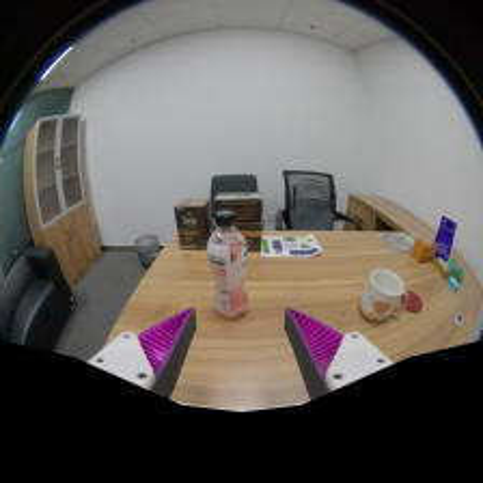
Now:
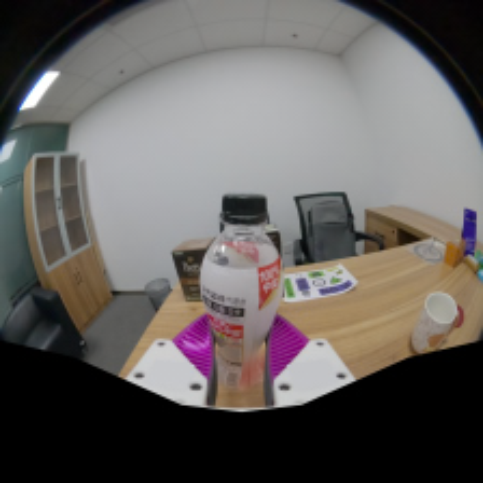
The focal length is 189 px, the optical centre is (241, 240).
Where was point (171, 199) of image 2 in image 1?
[167, 160]
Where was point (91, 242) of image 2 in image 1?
[85, 199]
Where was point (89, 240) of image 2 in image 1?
[83, 197]
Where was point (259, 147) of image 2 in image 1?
[258, 121]
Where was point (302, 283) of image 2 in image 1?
[277, 244]
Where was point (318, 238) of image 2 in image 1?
[299, 211]
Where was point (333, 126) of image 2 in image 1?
[332, 112]
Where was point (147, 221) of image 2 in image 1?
[142, 179]
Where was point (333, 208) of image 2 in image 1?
[318, 187]
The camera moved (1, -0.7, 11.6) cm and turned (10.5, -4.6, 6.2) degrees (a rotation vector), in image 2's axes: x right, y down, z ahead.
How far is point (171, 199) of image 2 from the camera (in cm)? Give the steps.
Same point in image 1: (167, 160)
Lens distortion: too large to triangulate
Estimated depth ~ 163.5 cm
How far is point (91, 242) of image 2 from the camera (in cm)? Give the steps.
Same point in image 1: (85, 199)
Lens distortion: too large to triangulate
Estimated depth ~ 167.8 cm
